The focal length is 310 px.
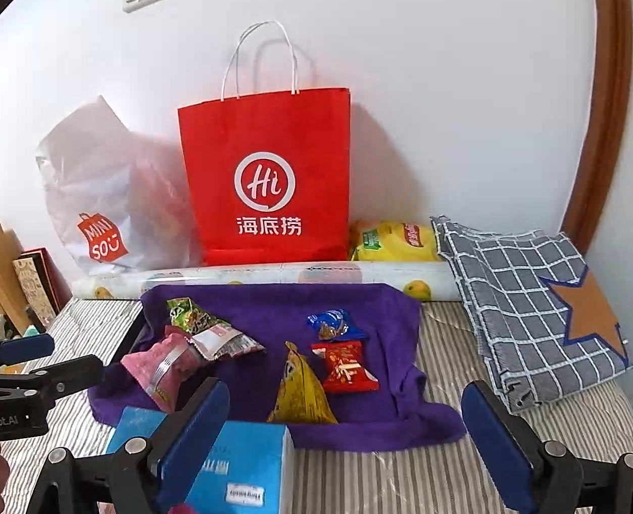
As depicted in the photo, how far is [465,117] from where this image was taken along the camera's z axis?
42.5 cm

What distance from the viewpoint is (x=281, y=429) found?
0.674 feet

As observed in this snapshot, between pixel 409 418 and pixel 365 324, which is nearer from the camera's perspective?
pixel 409 418

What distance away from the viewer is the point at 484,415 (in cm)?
7.7

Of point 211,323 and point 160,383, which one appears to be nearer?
point 160,383

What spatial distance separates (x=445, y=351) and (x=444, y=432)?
121 mm

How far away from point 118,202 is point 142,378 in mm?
258

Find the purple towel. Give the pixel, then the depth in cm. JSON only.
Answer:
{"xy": [263, 307], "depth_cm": 40.1}

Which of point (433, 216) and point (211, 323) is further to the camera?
point (433, 216)

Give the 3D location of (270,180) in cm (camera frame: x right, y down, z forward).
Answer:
(-6.1, -10.1, 40.0)

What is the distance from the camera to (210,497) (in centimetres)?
15.3

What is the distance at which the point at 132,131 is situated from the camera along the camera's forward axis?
0.456m

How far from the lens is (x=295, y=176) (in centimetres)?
39.3

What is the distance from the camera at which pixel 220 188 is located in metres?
0.413

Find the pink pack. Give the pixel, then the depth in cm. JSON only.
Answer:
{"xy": [162, 368], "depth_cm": 26.8}

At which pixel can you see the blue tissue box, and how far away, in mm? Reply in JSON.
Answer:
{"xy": [238, 474], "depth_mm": 169}

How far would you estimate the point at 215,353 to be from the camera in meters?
0.301

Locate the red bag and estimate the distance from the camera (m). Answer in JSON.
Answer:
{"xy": [265, 176], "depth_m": 0.398}

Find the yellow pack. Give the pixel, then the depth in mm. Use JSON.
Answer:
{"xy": [301, 388], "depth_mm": 247}

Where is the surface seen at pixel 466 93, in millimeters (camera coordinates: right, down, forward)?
(225, -268, 401)

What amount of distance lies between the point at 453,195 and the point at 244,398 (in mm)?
456

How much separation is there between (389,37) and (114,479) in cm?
51.9
